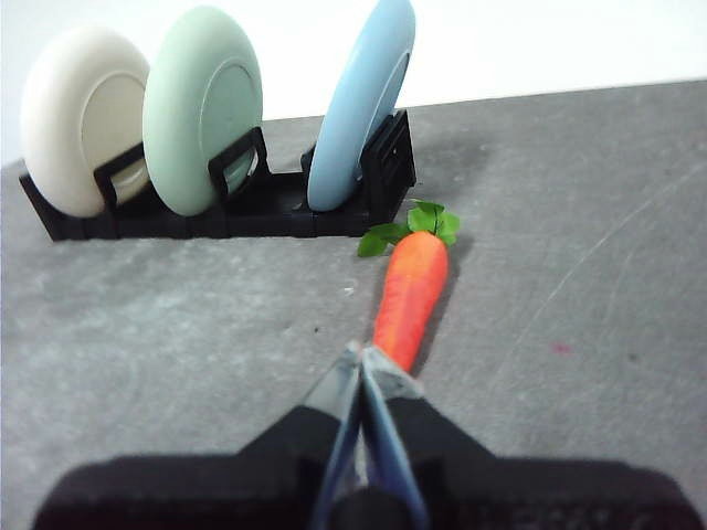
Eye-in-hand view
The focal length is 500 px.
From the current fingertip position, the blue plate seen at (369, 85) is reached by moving 0.6 centimeters to the right, 6.2 centimeters up and 27.1 centimeters forward.
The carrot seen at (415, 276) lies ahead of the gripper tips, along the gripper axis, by 18.6 centimeters.
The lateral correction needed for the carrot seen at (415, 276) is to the right.
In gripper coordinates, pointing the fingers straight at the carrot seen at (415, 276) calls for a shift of 3.6 centimeters to the right and 5.4 centimeters down.
